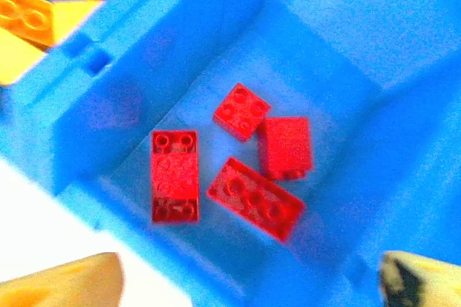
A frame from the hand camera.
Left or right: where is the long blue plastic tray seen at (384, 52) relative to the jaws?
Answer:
right
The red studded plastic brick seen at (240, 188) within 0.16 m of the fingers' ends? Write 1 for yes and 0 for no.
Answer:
1
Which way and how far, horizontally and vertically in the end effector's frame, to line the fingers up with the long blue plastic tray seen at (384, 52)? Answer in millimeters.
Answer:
right by 103 mm, then up by 37 mm
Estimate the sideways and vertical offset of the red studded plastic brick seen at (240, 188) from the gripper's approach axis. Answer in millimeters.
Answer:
left by 7 mm, then down by 48 mm
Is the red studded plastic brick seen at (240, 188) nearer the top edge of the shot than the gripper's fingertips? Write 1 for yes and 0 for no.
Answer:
1
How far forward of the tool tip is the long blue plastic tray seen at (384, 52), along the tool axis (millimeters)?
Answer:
176 mm
